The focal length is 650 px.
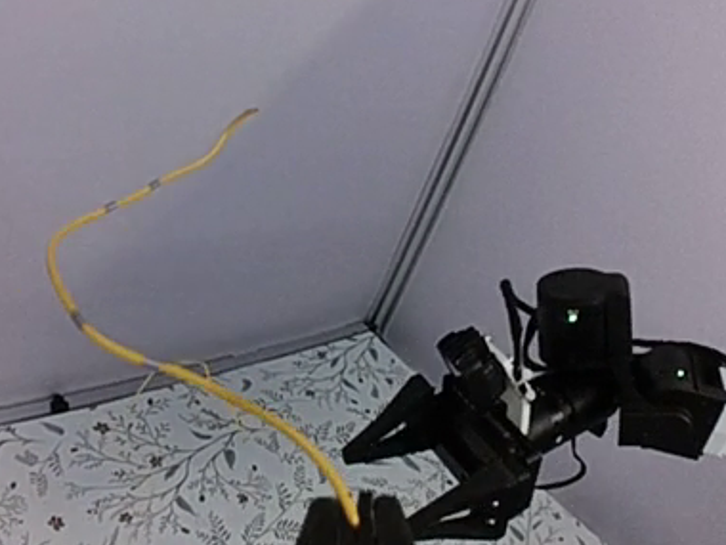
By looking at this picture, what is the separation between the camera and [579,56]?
82.7 cm

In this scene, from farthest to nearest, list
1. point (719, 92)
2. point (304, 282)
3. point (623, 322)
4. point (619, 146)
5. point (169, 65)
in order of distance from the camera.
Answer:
1. point (304, 282)
2. point (619, 146)
3. point (719, 92)
4. point (169, 65)
5. point (623, 322)

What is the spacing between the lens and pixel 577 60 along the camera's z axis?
0.830 meters

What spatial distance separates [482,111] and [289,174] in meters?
0.339

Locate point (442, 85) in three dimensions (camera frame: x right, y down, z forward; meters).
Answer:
(0.112, -0.260, 0.879)

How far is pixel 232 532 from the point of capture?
665mm

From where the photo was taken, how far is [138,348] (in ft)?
2.566

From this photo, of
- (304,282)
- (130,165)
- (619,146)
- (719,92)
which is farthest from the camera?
(304,282)

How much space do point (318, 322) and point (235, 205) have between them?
32.9 cm

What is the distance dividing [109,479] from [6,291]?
0.230 metres

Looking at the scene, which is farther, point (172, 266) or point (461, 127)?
point (461, 127)

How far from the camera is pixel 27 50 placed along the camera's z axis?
1.536ft

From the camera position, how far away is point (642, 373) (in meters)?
0.450

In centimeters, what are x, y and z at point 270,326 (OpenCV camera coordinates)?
(-13.5, 7.9, 94.9)

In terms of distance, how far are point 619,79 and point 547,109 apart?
0.118m

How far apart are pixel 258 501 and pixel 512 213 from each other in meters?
0.537

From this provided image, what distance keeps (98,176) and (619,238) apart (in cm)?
65.2

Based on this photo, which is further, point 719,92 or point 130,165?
point 719,92

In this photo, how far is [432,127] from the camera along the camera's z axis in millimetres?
924

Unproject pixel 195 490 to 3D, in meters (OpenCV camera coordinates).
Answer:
(-0.185, 0.248, 0.694)

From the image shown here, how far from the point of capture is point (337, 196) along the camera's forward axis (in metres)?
0.868

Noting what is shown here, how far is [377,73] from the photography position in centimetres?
77.5

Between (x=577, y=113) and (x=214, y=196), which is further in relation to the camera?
(x=577, y=113)
